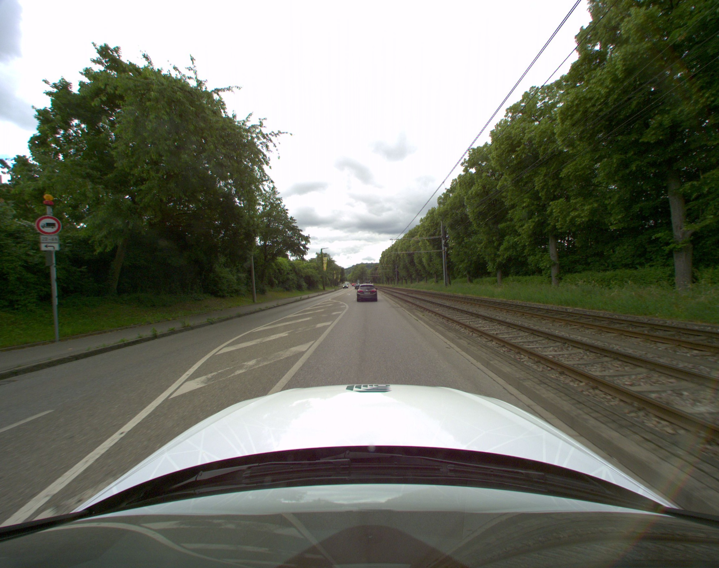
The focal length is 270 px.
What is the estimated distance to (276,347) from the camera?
6661mm

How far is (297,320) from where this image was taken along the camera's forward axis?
1185 centimetres

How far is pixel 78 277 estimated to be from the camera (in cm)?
1194

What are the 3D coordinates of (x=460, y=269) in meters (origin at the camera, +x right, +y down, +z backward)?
(14.61, -1.92, -40.83)

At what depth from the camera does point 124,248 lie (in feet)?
44.6

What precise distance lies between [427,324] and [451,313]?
15.1ft

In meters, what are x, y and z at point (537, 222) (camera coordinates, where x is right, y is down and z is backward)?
(12.16, -4.15, -18.95)

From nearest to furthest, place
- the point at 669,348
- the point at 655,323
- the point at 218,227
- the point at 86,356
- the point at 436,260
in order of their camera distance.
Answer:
the point at 669,348 < the point at 86,356 < the point at 655,323 < the point at 218,227 < the point at 436,260

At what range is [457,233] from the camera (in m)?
34.8

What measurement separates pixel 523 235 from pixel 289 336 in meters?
21.7

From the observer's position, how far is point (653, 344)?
6.18 meters

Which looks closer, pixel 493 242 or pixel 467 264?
pixel 493 242

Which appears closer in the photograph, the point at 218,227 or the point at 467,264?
the point at 218,227

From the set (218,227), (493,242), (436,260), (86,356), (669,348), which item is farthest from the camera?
(436,260)

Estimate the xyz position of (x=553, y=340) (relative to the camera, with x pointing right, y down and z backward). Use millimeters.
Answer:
(4959, 1498, -7047)

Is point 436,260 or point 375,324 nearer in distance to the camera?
point 375,324

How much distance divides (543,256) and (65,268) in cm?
2875

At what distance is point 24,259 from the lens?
32.7ft

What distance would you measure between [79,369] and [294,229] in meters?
26.4

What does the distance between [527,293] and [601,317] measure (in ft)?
21.7

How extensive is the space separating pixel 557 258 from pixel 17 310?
1097 inches

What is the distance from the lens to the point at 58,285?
1151 centimetres

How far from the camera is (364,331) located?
866 centimetres
